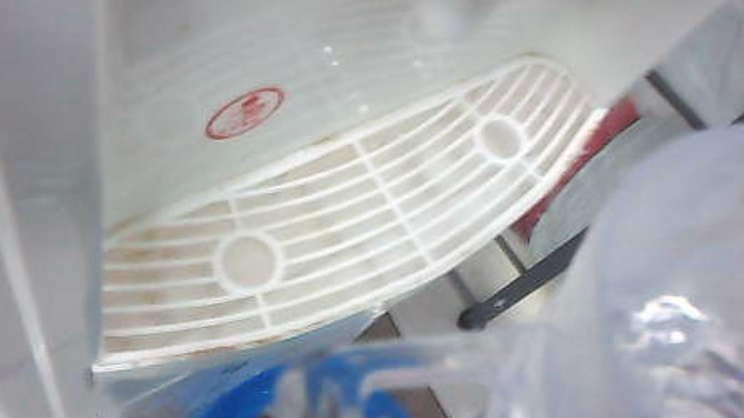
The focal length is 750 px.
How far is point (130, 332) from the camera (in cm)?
23.8
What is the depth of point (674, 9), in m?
0.287
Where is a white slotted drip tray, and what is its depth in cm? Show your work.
Pixel: (342, 227)
Endpoints: (310, 146), (377, 306)
Size in pixels = √((377 - 310)² + (306 - 146)²) = 173 px
Physical size ≈ 6.5 cm
Distance = focal length · physical size / size in pixels = 750 · 6.5 / 173 = 28.2 cm
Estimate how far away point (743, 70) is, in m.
0.517
